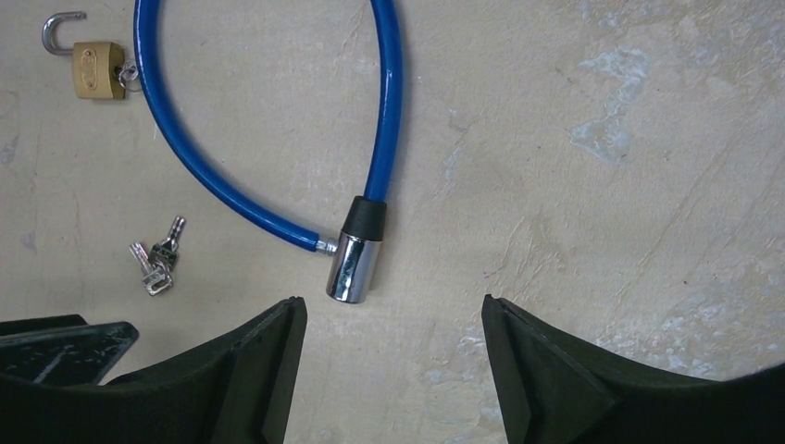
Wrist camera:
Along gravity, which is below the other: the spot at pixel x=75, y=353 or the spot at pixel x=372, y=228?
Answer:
The spot at pixel x=372, y=228.
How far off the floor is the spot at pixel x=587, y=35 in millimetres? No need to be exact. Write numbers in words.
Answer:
Zero millimetres.
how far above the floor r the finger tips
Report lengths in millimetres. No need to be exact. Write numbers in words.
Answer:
Ninety-five millimetres.
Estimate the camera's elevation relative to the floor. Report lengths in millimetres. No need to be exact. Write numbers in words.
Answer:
Two hundred thirty-five millimetres.
